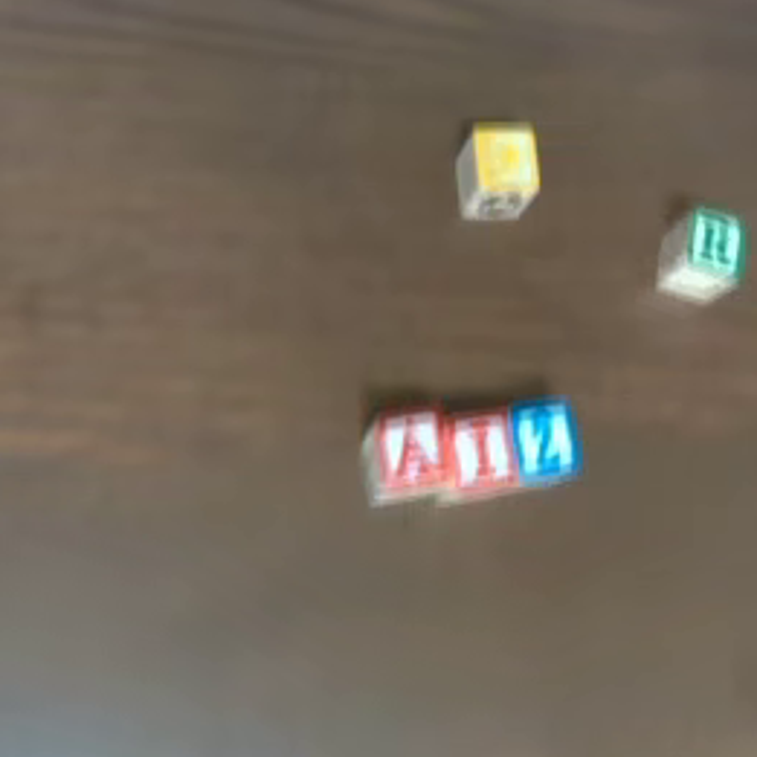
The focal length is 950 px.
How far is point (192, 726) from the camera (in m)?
0.405
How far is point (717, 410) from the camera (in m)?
0.472
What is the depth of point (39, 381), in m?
0.412
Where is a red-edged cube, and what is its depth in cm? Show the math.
Location: (404, 442)
Endpoints: (400, 409), (414, 498)
Span in pixels = sqrt((414 - 400)^2 + (498 - 409)^2) = 90 px
Physical span ≈ 4.0 cm
Distance from the camera = focal length * physical span / span in pixels = 950 * 4.0 / 90 = 42.2 cm
